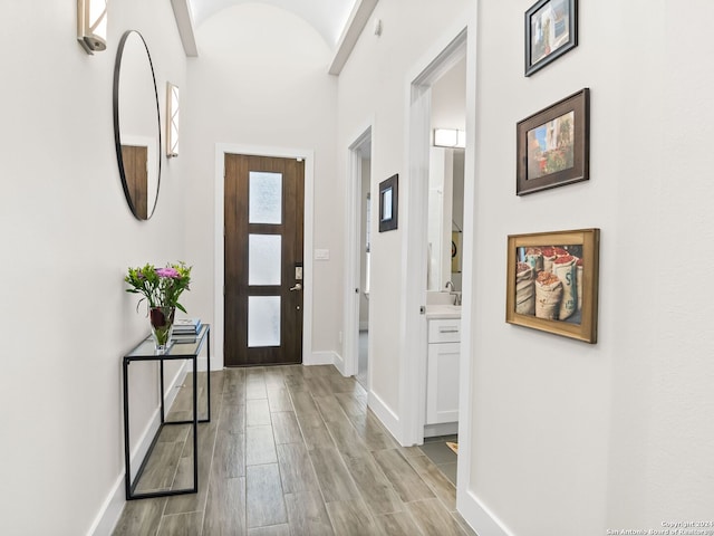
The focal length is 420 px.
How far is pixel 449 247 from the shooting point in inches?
139

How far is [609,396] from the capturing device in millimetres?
1176

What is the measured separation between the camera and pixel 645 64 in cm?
108

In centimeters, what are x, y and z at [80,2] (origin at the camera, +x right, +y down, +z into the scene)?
(-95, -91, 145)

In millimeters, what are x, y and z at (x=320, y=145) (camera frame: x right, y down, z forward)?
(-394, -1329, 4570)

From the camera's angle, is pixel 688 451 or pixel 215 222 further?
pixel 215 222

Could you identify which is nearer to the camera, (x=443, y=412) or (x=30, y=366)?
(x=30, y=366)

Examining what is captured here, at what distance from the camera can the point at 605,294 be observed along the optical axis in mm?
1193

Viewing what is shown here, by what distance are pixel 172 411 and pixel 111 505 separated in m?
1.44

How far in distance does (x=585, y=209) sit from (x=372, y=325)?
2.18 m

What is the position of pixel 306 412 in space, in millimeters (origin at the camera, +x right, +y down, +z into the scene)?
(-382, 1089, 3166)

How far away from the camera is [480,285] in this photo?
182cm

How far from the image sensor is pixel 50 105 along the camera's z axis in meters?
1.27

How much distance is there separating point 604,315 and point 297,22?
175 inches

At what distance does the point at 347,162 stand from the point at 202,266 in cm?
180

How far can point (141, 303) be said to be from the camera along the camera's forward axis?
95.7 inches

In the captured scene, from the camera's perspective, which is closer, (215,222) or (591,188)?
(591,188)

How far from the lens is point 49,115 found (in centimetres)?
126

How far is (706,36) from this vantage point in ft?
2.97

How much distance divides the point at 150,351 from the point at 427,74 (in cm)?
214

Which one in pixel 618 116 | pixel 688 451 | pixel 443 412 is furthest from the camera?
pixel 443 412

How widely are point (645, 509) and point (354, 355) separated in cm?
321

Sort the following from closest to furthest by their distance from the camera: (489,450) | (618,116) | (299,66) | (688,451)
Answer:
(688,451), (618,116), (489,450), (299,66)
